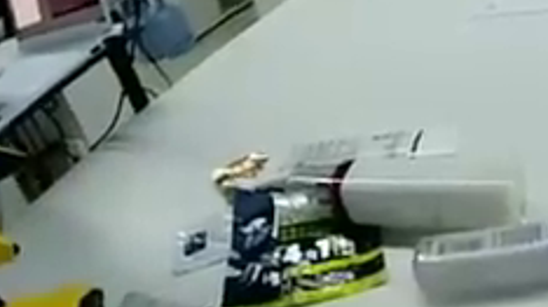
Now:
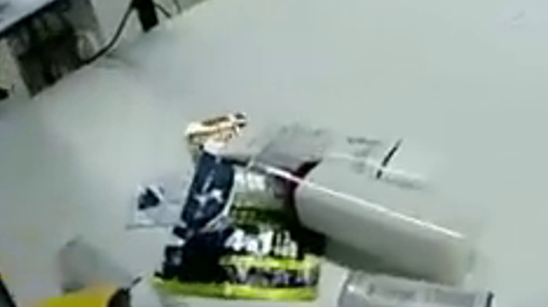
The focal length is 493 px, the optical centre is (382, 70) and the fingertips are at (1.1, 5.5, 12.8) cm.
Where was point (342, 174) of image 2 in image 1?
[379, 165]
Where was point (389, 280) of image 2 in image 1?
[454, 236]
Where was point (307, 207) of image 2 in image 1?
[355, 201]
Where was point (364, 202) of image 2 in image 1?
[407, 181]
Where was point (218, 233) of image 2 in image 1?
[274, 253]
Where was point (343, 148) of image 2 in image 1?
[371, 147]
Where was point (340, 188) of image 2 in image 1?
[382, 176]
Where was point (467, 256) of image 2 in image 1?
[517, 199]
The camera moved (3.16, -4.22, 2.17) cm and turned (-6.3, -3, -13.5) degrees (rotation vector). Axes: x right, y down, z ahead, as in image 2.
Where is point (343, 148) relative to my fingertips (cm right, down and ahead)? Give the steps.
In image 1: (371, 147)
Lens distortion: small
With the camera's turn undone = (371, 147) rotated by (6.3, 3, 13.5) degrees = (385, 91)
Disparity in y = 91 - 148 = -57 px
Pixels from centre = 91 - 70 = 21 px
Depth = (focal length * move down - pixels from centre * move ahead) / disparity = (493 * (-4.22) - 21 * 2.17) / (-57) = (-2080.46 - 45.57) / (-57) = -2126.03 / (-57) = 37.3 cm
Right of the camera = (x - centre x) * depth / focal length = (343 - 382) * 37.3 / 493 = -3.0 cm
Down from the camera = (y - centre y) * depth / focal length = (148 - 70) * 37.3 / 493 = 5.9 cm
From the fingertips = (right, down, depth) - fingertips = (-3.0, 5.9, 37.3) - (1.1, 5.5, 12.8) = (-4.1, 0.4, 24.5) cm
If I closed now, would that point be between the fingertips? no
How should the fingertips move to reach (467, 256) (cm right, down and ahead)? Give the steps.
In image 1: (517, 199)
Lens distortion: noticeable, but triangulation still works here
With the camera's turn undone = (517, 199) rotated by (6.3, 3, 13.5) degrees = (514, 175)
Disparity in y = 175 - 256 = -81 px
Pixels from centre = 175 - 70 = 105 px
Depth = (focal length * move down - pixels from centre * move ahead) / disparity = (493 * (-4.22) - 105 * 2.17) / (-81) = (-2080.46 - 227.85) / (-81) = -2308.31 / (-81) = 28.5 cm
Right of the camera: about 5.2 cm
Down from the camera: about 11.5 cm
From the fingertips = (right, down, depth) - fingertips = (5.2, 11.5, 28.5) - (1.1, 5.5, 12.8) = (4.1, 6.0, 15.7) cm
If I closed now, would that point be between the fingertips? no
